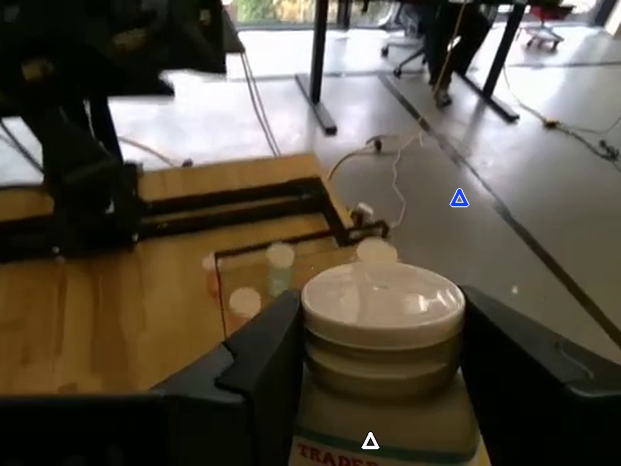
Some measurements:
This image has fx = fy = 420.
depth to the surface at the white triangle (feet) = 0.3
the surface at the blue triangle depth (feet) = 7.2
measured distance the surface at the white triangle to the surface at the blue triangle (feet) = 7.4
